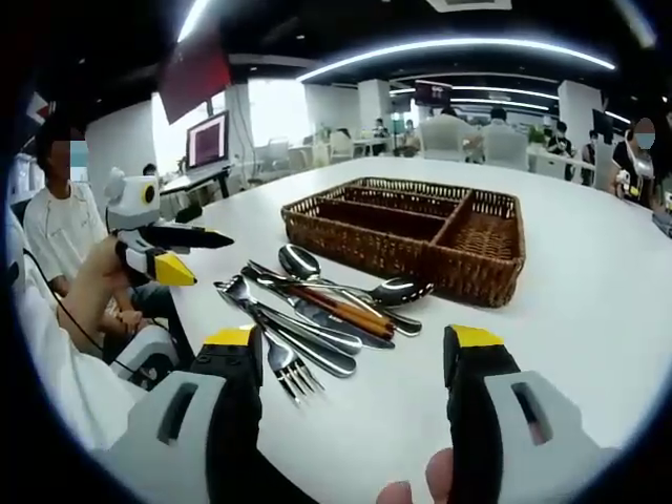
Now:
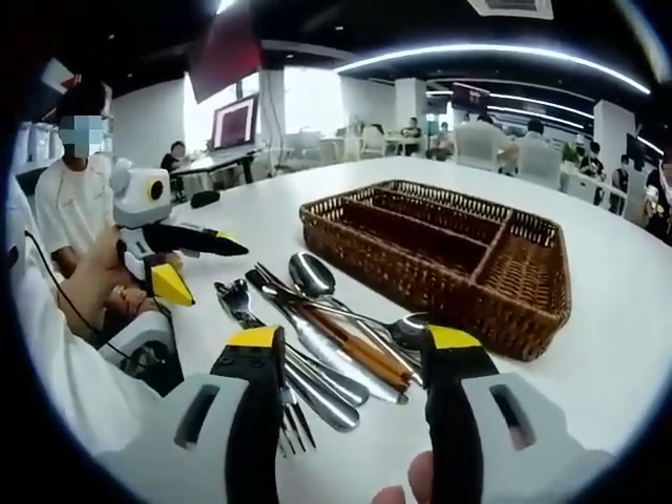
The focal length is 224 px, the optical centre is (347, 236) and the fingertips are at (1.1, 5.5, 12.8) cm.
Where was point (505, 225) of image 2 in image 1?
[464, 202]
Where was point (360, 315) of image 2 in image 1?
[344, 286]
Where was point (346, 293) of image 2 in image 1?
[330, 272]
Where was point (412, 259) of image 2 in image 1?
[380, 235]
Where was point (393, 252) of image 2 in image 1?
[364, 233]
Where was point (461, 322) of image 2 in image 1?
[431, 282]
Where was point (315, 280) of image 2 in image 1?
[302, 265]
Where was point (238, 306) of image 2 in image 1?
[238, 294]
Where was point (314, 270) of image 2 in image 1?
[300, 257]
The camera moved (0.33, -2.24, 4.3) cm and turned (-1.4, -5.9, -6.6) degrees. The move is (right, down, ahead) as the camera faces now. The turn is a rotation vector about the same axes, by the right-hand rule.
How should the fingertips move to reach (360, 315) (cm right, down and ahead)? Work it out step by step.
Same point in image 1: (344, 286)
Lens distortion: too large to triangulate
Depth by eye: about 18.7 cm
Right of the camera: about 1.1 cm
Down from the camera: about 7.0 cm
Offset = (right, down, depth) - fingertips = (1.1, 7.0, 18.7) - (1.1, 5.5, 12.8) = (0.0, 1.5, 5.9) cm
Is that point where the fingertips would close? no
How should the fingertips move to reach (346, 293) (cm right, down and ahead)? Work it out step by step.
Same point in image 1: (330, 272)
Lens distortion: small
Corrected for the turn = (330, 272) rotated by (1.4, 5.9, 6.6) degrees = (349, 265)
Disparity in y = 265 - 293 = -28 px
Pixels from centre = 265 - 236 = 29 px
Depth = (focal length * move down - pixels from centre * move ahead) / disparity = (224 * (-2.24) - 29 * 4.3) / (-28) = (-501.76 - 124.7) / (-28) = -626.46 / (-28) = 22.4 cm
Right of the camera: about -0.1 cm
Down from the camera: about 5.9 cm
Offset = (right, down, depth) - fingertips = (-0.1, 5.9, 22.4) - (1.1, 5.5, 12.8) = (-1.2, 0.4, 9.6) cm
Is that point where the fingertips would close? no
